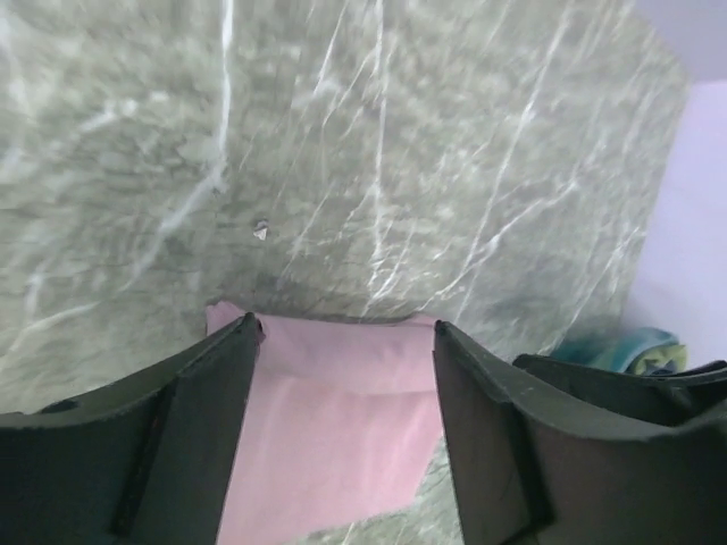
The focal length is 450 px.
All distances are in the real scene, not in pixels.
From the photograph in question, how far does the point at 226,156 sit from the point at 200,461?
182mm

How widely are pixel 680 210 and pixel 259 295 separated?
0.64 metres

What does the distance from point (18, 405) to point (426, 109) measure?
29.7 cm

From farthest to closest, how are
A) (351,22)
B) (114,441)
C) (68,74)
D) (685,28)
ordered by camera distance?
(685,28) → (351,22) → (68,74) → (114,441)

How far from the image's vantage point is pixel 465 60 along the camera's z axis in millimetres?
331

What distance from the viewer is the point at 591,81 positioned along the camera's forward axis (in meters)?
0.45

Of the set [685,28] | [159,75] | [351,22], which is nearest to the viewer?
[159,75]

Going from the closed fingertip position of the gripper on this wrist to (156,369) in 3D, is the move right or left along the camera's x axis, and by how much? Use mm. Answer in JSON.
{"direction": "left", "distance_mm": 39}

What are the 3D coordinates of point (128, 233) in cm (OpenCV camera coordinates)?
(-11.5, -2.1, 21.8)

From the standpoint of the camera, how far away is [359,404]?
31.6 centimetres

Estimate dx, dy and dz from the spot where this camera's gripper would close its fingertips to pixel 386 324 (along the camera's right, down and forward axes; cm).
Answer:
(2.5, 2.0, 19.8)

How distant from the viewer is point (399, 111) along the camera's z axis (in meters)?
0.30

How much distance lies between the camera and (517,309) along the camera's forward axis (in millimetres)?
464

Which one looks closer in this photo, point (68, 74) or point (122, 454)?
point (122, 454)

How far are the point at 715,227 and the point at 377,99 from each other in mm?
564

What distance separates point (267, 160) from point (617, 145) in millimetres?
448

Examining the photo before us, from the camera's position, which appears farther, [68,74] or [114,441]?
[68,74]

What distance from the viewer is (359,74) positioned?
0.28 m

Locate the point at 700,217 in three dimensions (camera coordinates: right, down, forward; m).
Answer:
(0.470, -0.081, 0.611)

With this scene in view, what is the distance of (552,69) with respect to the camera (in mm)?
402

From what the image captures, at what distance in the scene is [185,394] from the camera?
0.287 ft

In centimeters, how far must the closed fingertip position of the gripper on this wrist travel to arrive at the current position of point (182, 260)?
12.9

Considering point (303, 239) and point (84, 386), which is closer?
point (84, 386)

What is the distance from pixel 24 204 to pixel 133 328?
0.248 ft

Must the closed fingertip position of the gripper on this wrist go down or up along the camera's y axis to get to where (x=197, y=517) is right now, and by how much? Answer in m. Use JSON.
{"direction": "down", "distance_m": 0.033}

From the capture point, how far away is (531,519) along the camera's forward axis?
6.5cm

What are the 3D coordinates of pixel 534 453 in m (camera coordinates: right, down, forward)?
(0.023, 0.024, 0.058)
